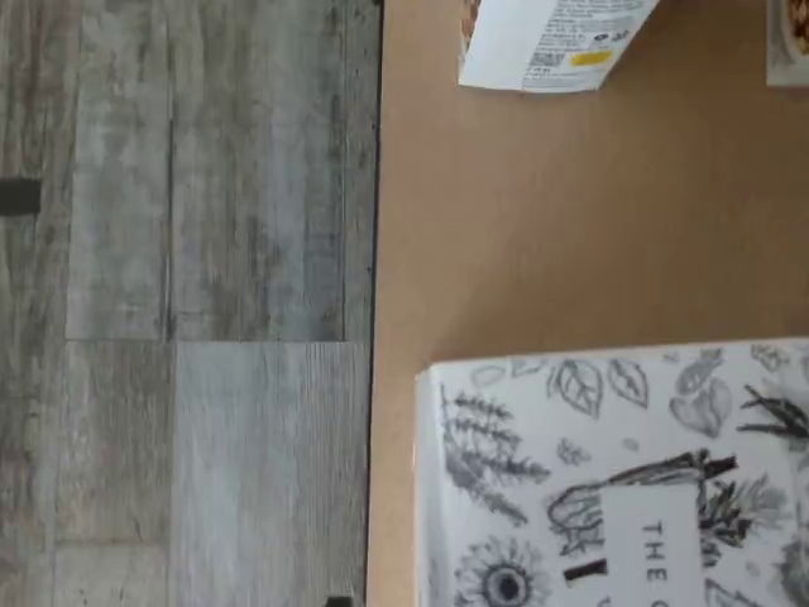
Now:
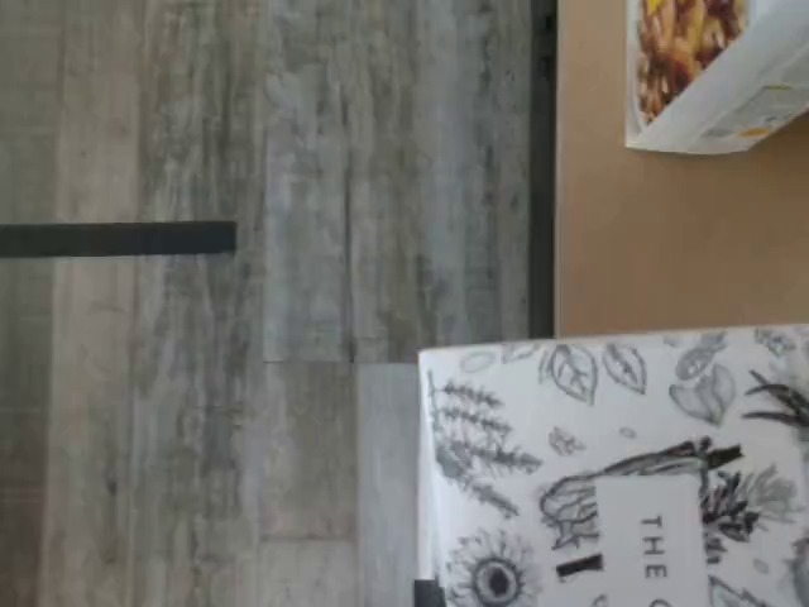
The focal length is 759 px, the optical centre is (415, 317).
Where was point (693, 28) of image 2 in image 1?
out of view
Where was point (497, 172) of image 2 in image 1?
[343, 126]
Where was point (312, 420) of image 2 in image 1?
[121, 406]
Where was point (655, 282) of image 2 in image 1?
[488, 239]
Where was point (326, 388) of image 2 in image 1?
[139, 370]
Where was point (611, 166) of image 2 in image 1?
[439, 105]
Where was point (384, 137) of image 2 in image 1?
[215, 84]
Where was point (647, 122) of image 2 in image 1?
[463, 43]
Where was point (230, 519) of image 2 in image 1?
[22, 519]
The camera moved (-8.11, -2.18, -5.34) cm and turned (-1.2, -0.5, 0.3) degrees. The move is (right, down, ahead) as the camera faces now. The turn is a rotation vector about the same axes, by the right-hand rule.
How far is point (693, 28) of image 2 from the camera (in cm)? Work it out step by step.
In image 1: out of view, so can't triangulate
Estimated depth: about 27.5 cm
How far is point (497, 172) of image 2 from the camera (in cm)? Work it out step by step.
In image 1: (343, 126)
Lens distortion: small
With the camera's turn undone = (343, 126) rotated by (1.2, 0.5, -0.3) degrees = (348, 110)
Disparity in x = 348 - 497 = -149 px
Pixels from centre = 348 - 415 = -67 px
Depth = (focal length * move right - pixels from centre * move ahead) / disparity = (759 * (-8.11) - (-67) * (-5.34)) / (-149) = (-6155.49 - 357.78) / (-149) = -6513.27 / (-149) = 43.7 cm
